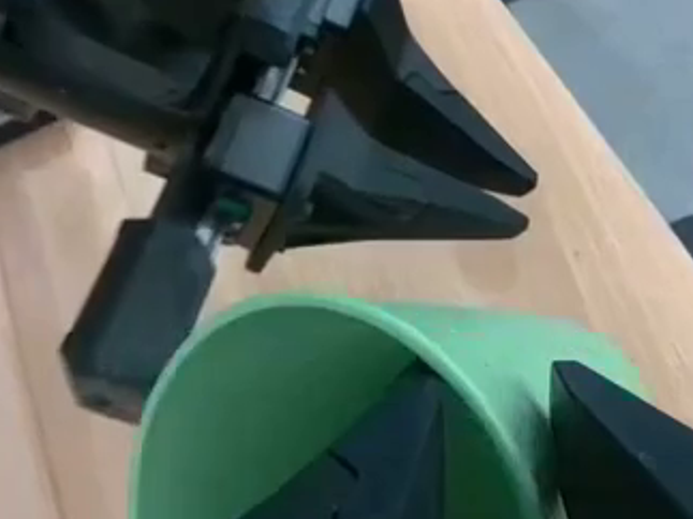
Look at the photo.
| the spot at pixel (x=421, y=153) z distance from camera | 8.5 in |
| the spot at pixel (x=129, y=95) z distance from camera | 6.7 in |
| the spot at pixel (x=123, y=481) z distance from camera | 17.1 in |
